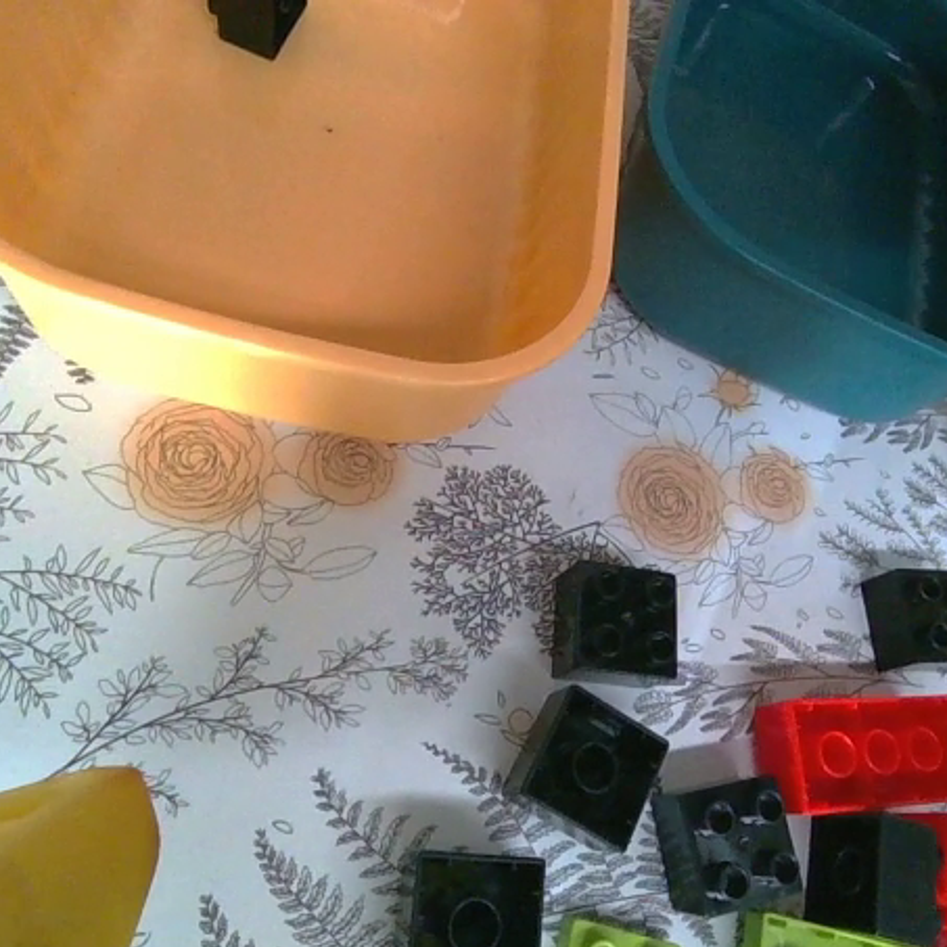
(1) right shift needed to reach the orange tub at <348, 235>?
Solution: No
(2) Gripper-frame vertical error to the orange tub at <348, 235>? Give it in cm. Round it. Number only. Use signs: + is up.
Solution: 4
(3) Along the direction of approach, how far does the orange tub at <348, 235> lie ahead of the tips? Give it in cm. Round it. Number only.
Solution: 21
